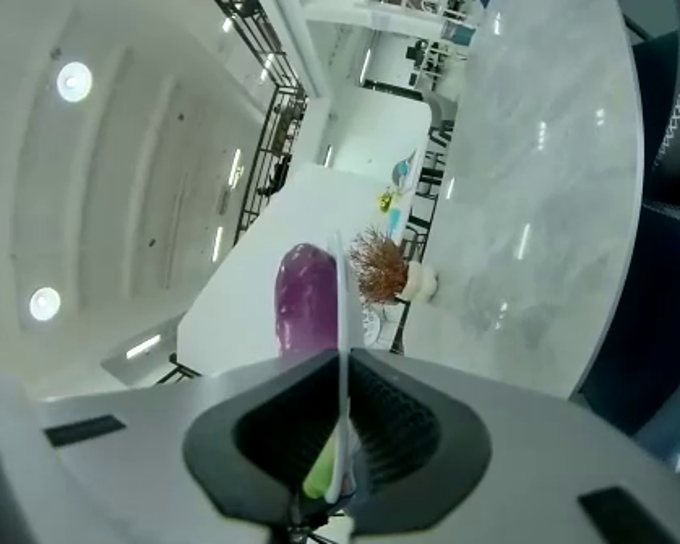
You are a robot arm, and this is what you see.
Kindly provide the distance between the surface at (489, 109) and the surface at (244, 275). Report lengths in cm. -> 382.8 centimetres
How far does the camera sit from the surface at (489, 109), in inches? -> 17.7 inches
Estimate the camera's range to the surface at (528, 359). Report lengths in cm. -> 23.7 centimetres
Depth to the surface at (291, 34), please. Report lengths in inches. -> 99.1 inches
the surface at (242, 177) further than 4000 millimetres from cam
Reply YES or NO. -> YES
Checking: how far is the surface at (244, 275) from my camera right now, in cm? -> 376.1 centimetres
